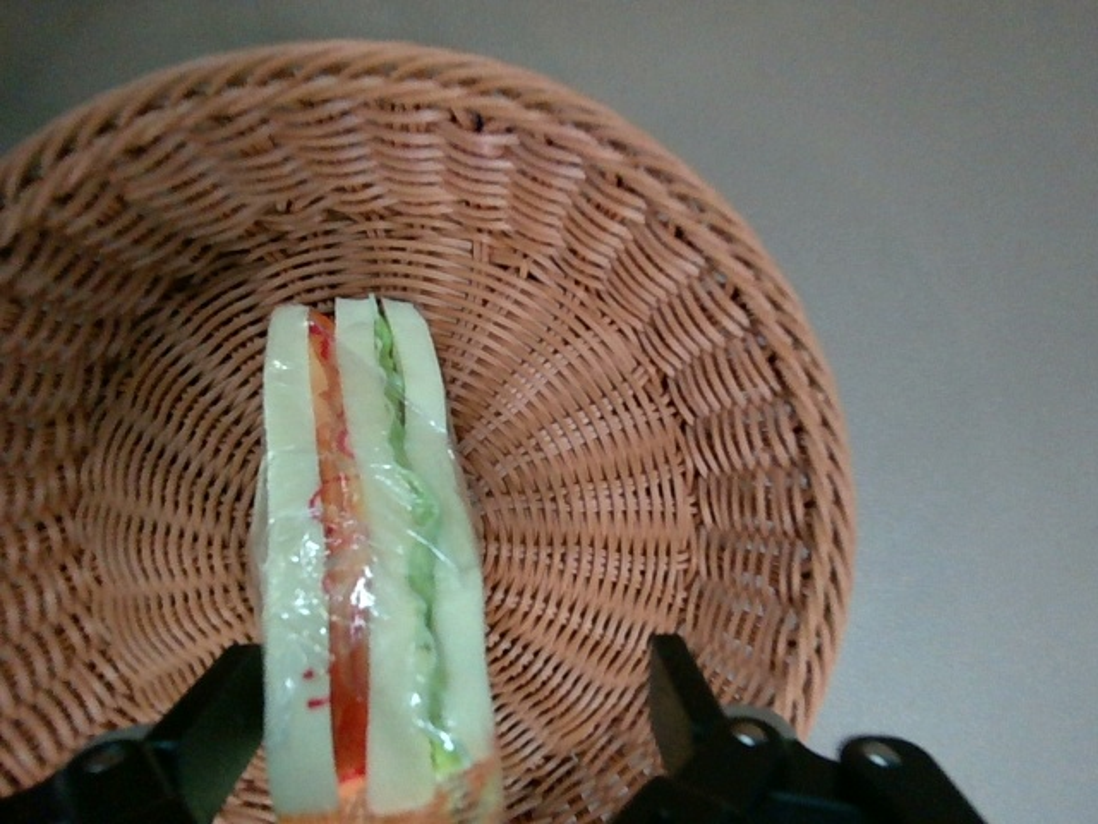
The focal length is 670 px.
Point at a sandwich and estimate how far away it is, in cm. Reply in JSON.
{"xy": [380, 730], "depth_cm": 13.2}
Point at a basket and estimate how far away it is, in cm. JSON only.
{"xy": [642, 390], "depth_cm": 23.7}
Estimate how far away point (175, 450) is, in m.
0.224
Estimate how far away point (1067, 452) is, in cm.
26.6
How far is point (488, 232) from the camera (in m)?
0.227
